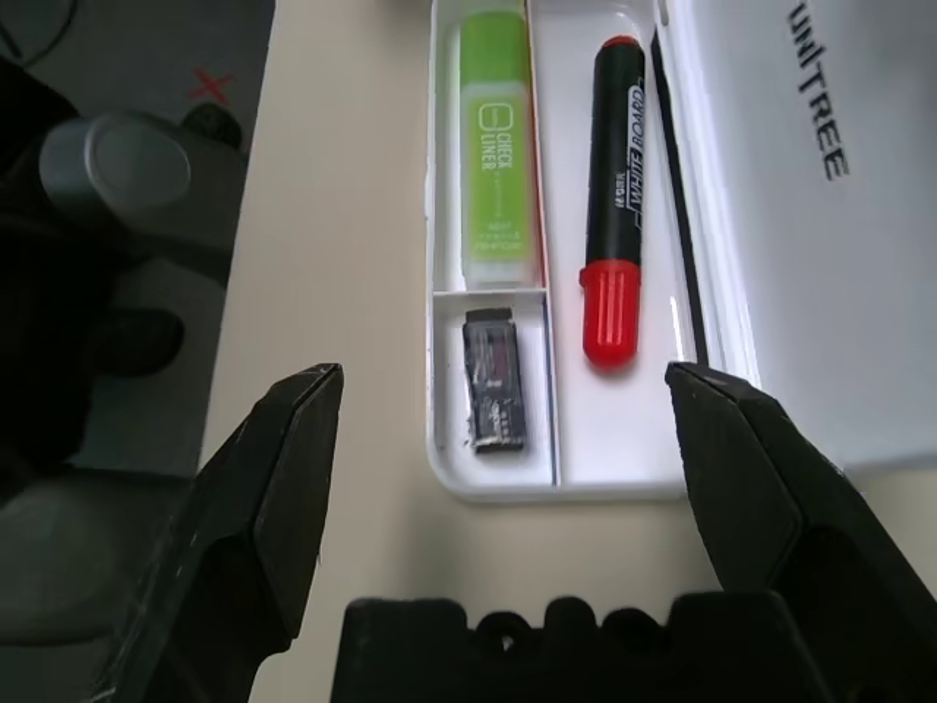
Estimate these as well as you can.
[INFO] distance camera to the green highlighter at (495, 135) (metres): 0.20
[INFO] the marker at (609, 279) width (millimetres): 17
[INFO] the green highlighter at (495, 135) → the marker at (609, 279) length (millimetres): 65
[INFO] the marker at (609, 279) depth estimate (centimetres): 18
